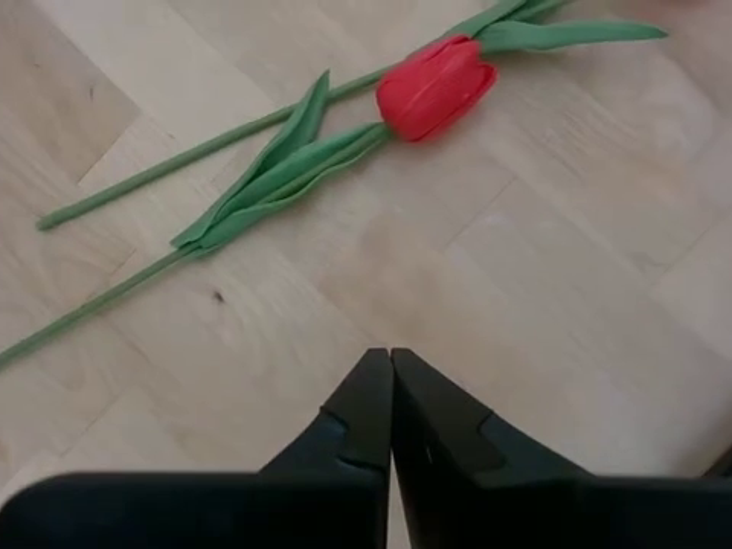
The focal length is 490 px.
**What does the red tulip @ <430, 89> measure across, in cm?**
Roughly 4.2 cm.

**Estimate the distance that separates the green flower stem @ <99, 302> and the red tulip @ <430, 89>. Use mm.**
Roughly 177 mm.

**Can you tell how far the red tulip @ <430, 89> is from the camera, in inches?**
Roughly 7.5 in.

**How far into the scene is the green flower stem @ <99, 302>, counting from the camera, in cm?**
Roughly 23.3 cm.

